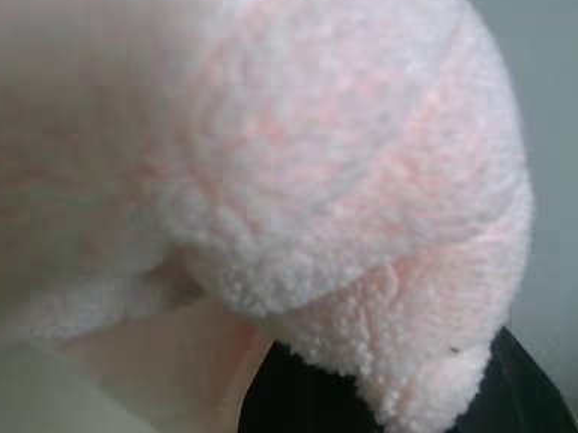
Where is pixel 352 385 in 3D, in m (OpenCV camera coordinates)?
(0.007, 0.018, 0.061)

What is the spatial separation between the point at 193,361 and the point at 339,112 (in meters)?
0.073

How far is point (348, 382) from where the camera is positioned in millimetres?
61

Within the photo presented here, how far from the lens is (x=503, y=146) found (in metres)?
0.058

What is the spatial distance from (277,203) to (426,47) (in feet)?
0.068

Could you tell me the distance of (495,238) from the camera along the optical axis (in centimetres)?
6.0

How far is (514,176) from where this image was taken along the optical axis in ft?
0.193

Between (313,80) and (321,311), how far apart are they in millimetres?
24

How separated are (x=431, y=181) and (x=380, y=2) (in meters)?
0.018

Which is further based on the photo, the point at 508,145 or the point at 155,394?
the point at 155,394

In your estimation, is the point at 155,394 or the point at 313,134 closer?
the point at 313,134

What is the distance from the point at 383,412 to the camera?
61 mm

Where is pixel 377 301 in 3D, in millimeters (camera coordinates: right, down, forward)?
(9, 9, 61)

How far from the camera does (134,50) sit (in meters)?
0.057

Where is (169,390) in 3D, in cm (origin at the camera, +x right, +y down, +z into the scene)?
(-2.4, 3.4, 11.9)

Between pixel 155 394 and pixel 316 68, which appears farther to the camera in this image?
pixel 155 394

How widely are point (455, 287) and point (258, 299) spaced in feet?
0.066

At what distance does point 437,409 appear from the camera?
6.1 centimetres

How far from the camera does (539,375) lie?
0.061m

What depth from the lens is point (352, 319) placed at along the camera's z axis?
0.061m
